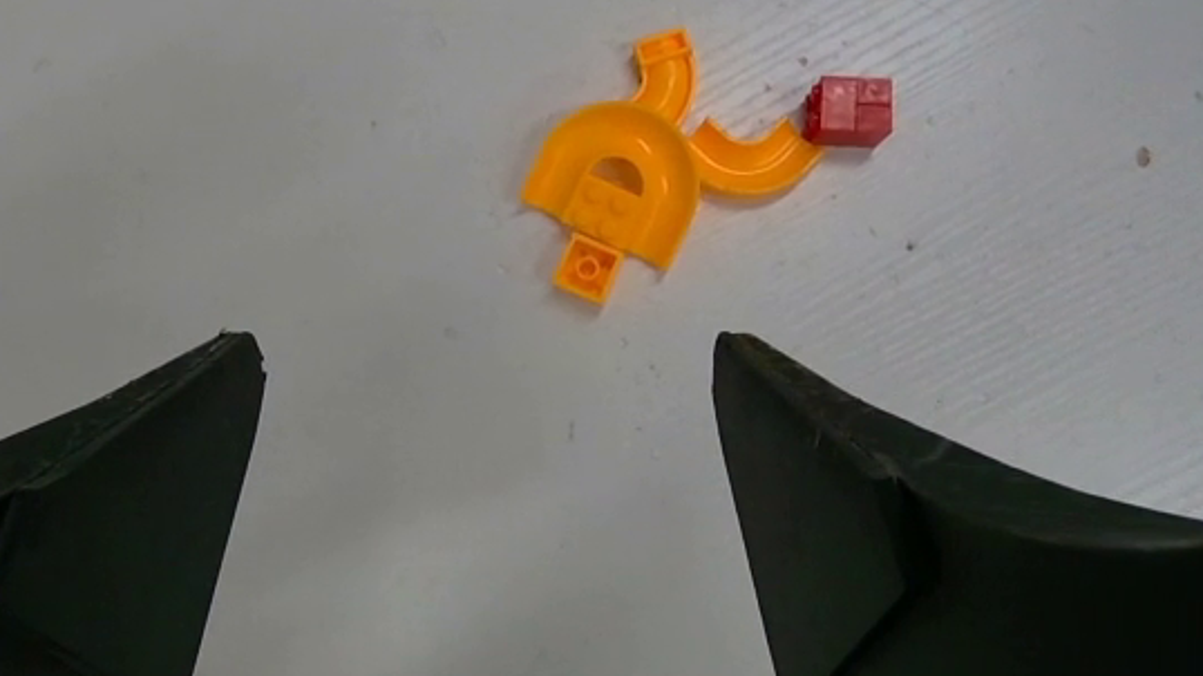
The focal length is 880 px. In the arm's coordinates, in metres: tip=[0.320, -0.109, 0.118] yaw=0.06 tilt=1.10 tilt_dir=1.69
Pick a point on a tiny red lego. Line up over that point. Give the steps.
Tiny red lego: at (848, 108)
Going straight down, the gripper lands at: (535, 389)
Offset right in the image ≈ 0.090 m
Offset up in the image ≈ 0.075 m
Image right, in the arm's axes = (cos(yaw), sin(yaw)) = (cos(0.06), sin(0.06)) = (0.998, 0.060)
Image up, in the arm's axes = (-sin(yaw), cos(yaw)) = (-0.060, 0.998)
Move = offset right · image right + offset up · image up = 0.090 · (0.998, 0.060) + 0.075 · (-0.060, 0.998) = (0.085, 0.080) m
Goal = tip + move = (0.320, -0.109) + (0.085, 0.080) = (0.405, -0.029) m
Length of the move = √(0.085² + 0.080²) = 0.117 m
Lined up to begin with (within 0.02 m)? 0.117 ≥ 0.02, so no
